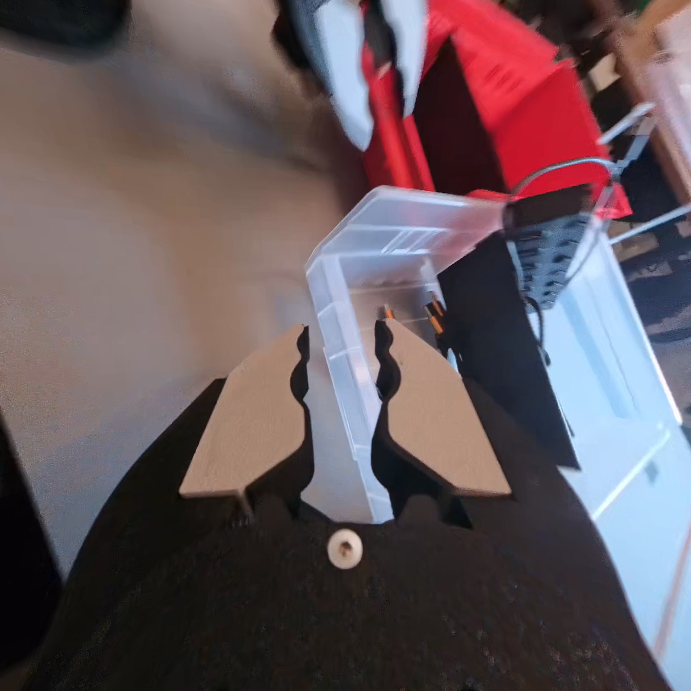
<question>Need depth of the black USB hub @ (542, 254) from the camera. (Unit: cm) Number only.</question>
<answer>22.1</answer>
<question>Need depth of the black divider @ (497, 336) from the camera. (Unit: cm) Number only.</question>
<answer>24.9</answer>
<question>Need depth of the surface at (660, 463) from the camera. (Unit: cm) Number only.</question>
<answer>44.5</answer>
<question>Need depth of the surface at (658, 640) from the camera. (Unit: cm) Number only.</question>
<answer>33.3</answer>
